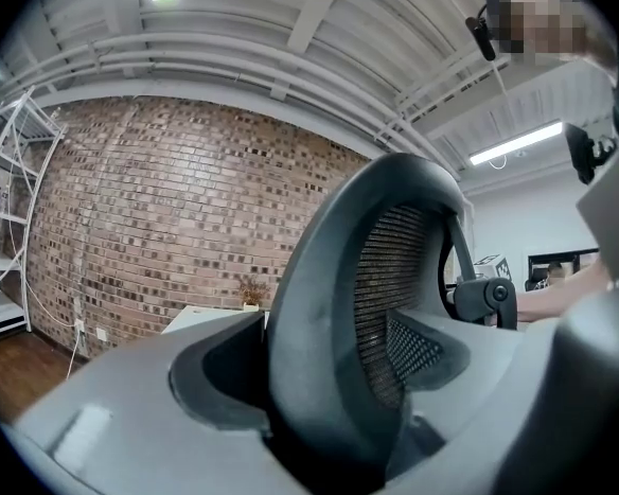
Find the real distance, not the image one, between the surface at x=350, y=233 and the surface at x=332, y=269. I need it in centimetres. 1.8 cm
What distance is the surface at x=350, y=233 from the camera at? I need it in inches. 2.8 in
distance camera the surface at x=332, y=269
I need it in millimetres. 68 mm
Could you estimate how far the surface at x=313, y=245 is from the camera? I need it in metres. 0.066 m
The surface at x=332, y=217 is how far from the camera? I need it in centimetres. 6.8 cm
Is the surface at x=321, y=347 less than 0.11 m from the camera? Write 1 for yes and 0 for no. 1
